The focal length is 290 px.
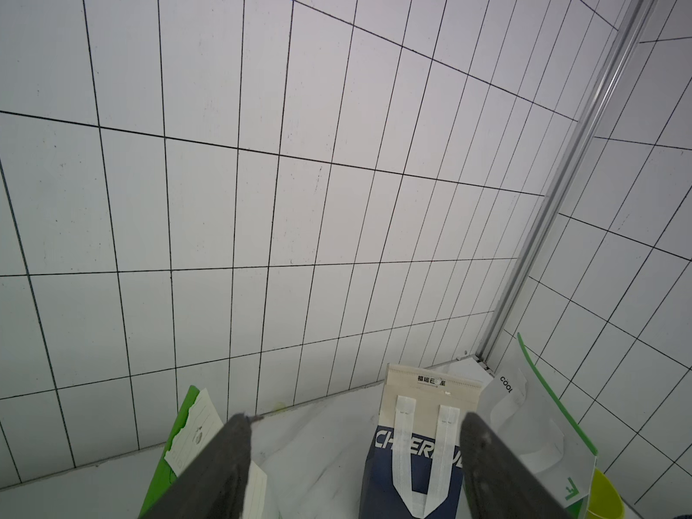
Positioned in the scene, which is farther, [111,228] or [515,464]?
[111,228]

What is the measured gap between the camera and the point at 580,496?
353 mm

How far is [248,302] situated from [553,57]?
691 mm

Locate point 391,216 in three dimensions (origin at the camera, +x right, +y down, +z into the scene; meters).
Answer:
(0.083, -0.072, 0.527)

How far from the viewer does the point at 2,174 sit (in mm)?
282

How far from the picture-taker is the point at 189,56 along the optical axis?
1.011 feet

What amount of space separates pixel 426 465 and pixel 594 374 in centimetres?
53.5

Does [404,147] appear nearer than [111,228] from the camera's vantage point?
No

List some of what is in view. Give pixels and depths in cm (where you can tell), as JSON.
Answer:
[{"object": "navy bag", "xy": [408, 472], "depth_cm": 37.6}, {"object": "receipt", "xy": [193, 432]}]

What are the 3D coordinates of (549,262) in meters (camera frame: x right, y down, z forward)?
(0.512, 0.006, 0.731)

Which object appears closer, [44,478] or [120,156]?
[120,156]

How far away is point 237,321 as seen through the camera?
47.0 cm

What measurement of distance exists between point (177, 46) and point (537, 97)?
2.028ft

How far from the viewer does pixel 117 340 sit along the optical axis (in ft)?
1.29

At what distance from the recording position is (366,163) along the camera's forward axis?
0.46 meters

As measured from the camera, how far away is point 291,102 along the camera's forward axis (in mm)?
372

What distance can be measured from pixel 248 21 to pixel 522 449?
2.096 feet

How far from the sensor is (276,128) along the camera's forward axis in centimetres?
37.7
